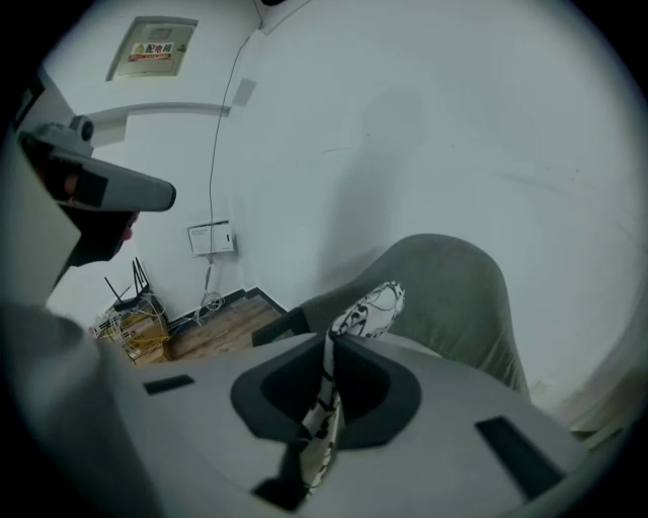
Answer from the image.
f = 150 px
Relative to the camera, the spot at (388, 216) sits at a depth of 17.2 inches.
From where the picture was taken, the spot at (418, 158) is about 13.2 inches away.
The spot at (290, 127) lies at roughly 22.4 inches from the camera.
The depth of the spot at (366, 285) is 14.1 inches.
